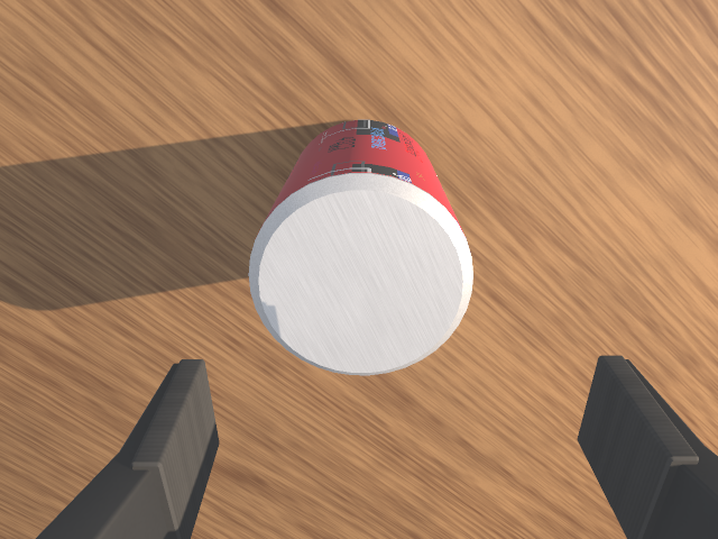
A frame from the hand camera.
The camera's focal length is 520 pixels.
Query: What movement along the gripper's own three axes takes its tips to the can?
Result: left 0.8cm, then up 1.3cm, then forward 5.2cm
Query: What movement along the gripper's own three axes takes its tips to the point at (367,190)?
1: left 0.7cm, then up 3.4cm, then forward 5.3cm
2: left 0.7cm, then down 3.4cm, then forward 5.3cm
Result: 1: left 0.7cm, then up 3.4cm, then forward 5.3cm
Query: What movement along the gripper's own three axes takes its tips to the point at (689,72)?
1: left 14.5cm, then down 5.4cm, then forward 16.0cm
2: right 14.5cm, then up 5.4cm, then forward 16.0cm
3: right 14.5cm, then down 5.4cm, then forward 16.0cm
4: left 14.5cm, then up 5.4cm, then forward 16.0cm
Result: 2: right 14.5cm, then up 5.4cm, then forward 16.0cm
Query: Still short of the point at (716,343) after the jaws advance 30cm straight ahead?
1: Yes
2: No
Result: 2: No
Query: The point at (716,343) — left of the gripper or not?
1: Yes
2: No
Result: 2: No
